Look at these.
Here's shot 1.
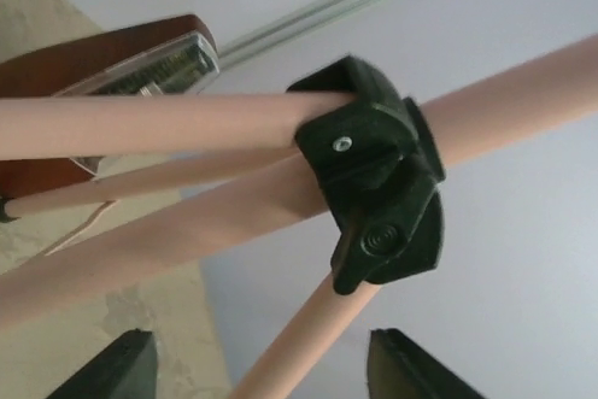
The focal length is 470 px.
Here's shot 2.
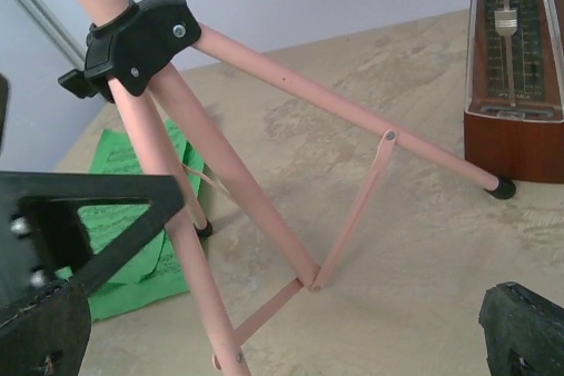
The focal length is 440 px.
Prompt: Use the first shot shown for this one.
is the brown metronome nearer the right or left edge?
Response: left

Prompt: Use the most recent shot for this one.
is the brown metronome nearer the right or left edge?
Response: right

